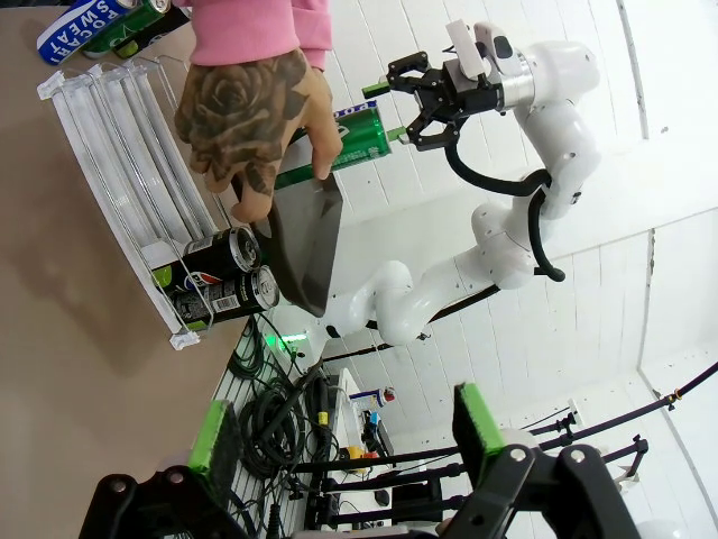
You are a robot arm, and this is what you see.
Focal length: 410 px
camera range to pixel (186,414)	47.6 cm
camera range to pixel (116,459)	34.0 cm
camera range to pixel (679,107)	159.4 cm
